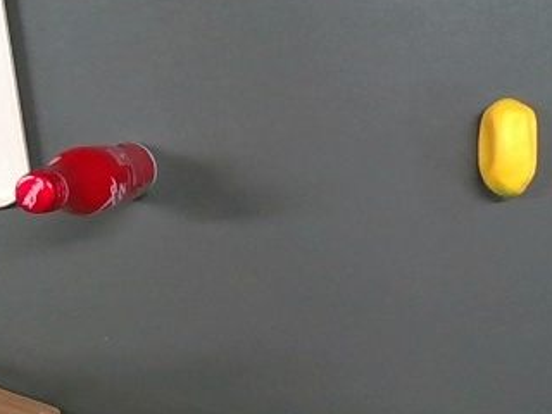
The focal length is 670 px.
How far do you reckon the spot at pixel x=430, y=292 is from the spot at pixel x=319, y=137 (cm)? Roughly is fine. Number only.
18
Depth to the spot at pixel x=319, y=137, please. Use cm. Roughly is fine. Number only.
60
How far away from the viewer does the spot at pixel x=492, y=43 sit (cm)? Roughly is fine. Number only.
58
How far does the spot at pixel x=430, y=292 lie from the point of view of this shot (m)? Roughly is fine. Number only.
0.61
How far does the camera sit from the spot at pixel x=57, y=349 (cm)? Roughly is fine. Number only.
65
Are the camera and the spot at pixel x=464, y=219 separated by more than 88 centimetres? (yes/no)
no
